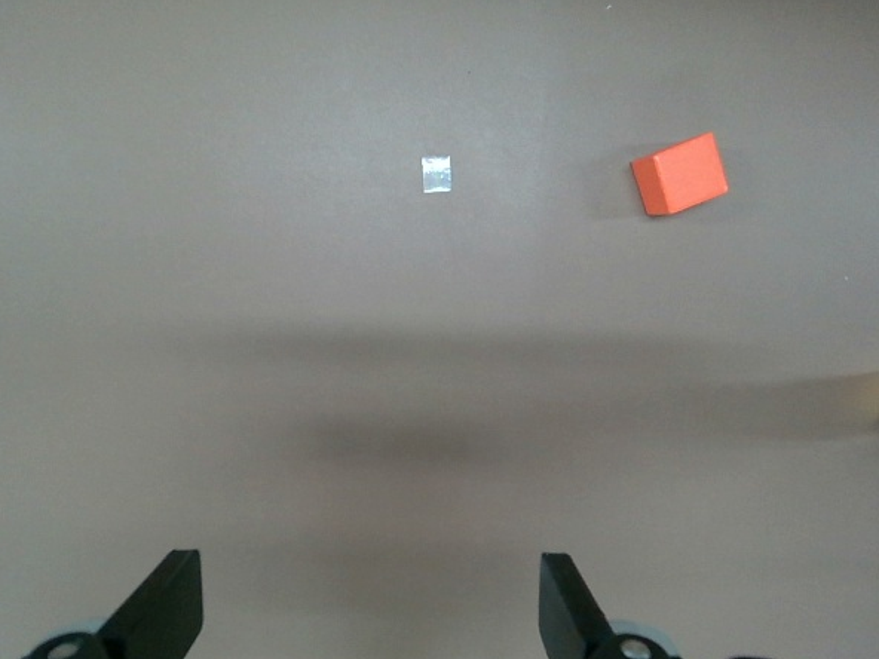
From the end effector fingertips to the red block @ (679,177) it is sixteen inches.
